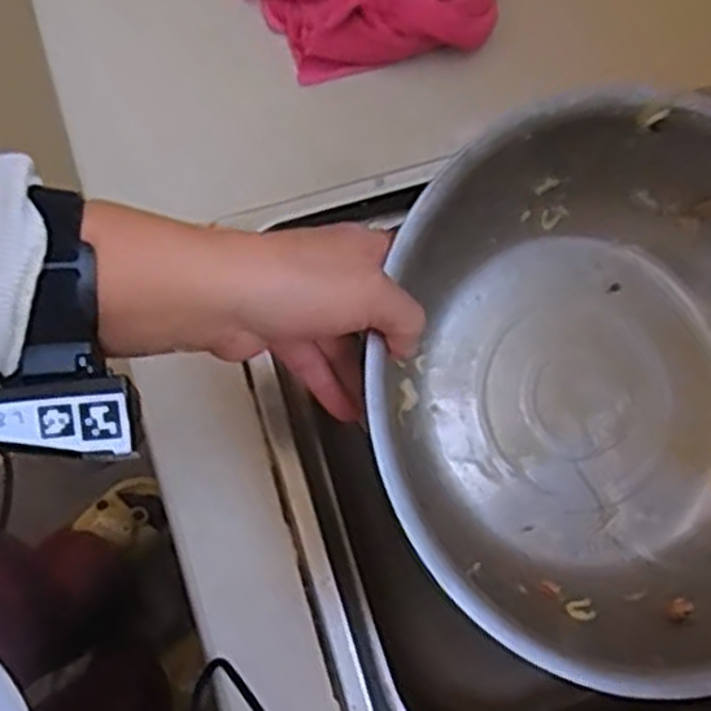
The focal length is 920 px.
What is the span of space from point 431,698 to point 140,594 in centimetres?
51.6

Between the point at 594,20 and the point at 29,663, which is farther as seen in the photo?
the point at 29,663

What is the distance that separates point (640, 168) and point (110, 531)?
0.83m

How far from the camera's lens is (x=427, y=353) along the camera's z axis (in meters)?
0.52

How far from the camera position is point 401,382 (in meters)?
0.50

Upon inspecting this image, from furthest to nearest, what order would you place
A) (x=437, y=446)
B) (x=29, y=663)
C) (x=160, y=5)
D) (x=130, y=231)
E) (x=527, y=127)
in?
(x=29, y=663), (x=160, y=5), (x=437, y=446), (x=527, y=127), (x=130, y=231)

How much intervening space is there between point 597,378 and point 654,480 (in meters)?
0.07

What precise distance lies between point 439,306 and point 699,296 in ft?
0.53

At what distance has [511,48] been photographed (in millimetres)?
682

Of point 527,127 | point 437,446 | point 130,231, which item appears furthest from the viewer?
point 437,446

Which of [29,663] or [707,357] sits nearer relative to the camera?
[707,357]

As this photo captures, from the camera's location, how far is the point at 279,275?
14.56 inches

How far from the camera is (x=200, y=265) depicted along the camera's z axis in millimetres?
356

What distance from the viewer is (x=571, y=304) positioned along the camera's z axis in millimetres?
544

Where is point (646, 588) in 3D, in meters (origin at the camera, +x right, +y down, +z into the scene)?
(0.161, 0.129, 0.509)

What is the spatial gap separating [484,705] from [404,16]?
0.47 m

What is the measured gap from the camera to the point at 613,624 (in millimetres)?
481

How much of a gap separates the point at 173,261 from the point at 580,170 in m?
0.26

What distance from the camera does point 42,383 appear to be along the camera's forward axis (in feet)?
1.15

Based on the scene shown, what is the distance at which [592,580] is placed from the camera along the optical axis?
20.26 inches

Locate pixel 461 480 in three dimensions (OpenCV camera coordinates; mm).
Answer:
(60, 71, 520)

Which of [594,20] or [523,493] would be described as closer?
[523,493]

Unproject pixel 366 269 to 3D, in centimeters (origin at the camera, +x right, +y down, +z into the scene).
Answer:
(0.5, -3.6, 38.7)
